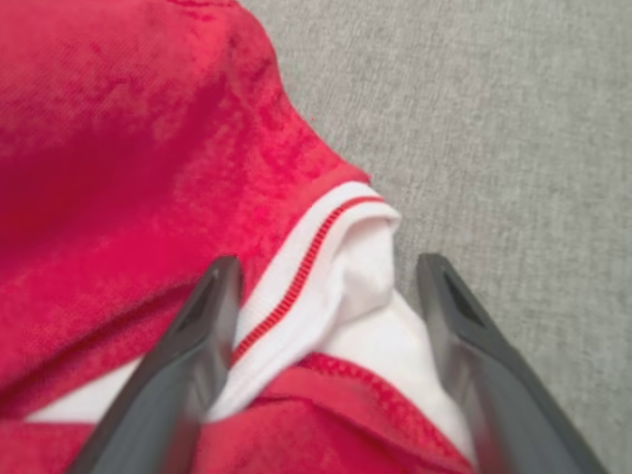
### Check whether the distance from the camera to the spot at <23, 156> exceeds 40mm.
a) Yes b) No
a

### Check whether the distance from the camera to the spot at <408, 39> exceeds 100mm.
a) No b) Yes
b

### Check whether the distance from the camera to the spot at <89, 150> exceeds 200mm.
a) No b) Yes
a

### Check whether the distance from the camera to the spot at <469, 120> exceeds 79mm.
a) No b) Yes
b

